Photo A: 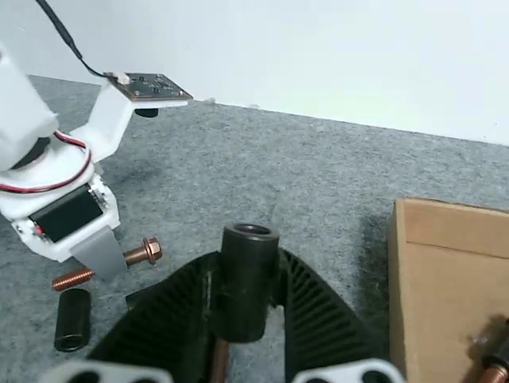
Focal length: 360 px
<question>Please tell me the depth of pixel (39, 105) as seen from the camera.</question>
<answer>about 16.0 cm</answer>
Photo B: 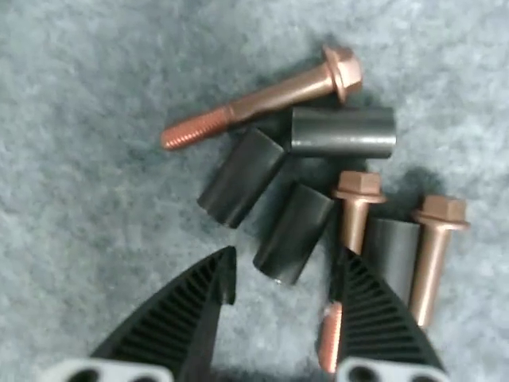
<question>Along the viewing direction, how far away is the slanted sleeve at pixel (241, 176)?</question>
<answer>about 12.1 cm</answer>
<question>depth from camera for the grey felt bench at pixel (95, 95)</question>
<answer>about 13.7 cm</answer>
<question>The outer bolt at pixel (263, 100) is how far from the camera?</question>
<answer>about 12.3 cm</answer>
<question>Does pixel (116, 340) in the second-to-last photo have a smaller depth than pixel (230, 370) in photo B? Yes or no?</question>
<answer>yes</answer>
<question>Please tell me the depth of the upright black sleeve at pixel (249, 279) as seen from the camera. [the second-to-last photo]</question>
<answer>about 11.6 cm</answer>
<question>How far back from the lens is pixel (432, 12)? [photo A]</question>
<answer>about 34.7 cm</answer>
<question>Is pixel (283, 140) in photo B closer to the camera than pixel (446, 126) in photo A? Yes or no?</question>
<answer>yes</answer>
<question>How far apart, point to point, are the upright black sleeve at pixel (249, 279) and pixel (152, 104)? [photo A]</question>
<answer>about 12.1 cm</answer>
